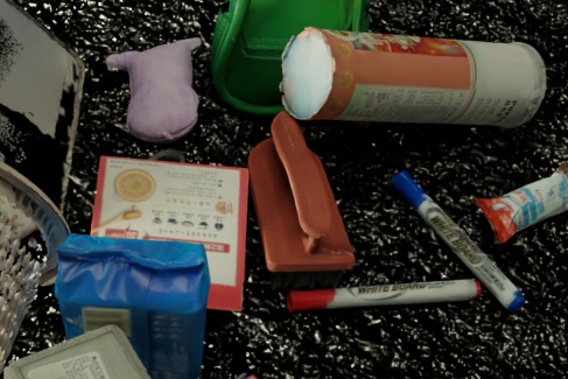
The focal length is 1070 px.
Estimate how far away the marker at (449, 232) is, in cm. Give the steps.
Edge pixels: (395, 174), (519, 307)
Physical size across the view ≈ 14.1 cm
Size in pixels = √((519 − 395)² + (307 − 174)²) = 182 px
Depth = focal length × physical size / size in pixels = 1070 × 14.1 / 182 = 82.9 cm
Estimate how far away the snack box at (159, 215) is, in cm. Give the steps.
Edge pixels: (89, 232), (246, 232)
Physical size across the view ≈ 11.5 cm
Size in pixels = 246 − 89 = 157 px
Depth = focal length × physical size / size in pixels = 1070 × 11.5 / 157 = 78.4 cm
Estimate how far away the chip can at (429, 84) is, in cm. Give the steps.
Edge pixels: (281, 72), (547, 82)
Physical size across the view ≈ 21.1 cm
Size in pixels = √((547 − 281)² + (82 − 72)²) = 266 px
Depth = focal length × physical size / size in pixels = 1070 × 21.1 / 266 = 84.9 cm
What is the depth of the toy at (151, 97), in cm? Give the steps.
Edge pixels: (160, 45), (159, 144)
Physical size across the view ≈ 8.3 cm
Size in pixels = √((160 − 159)² + (144 − 45)²) = 99 px
Depth = focal length × physical size / size in pixels = 1070 × 8.3 / 99 = 89.7 cm
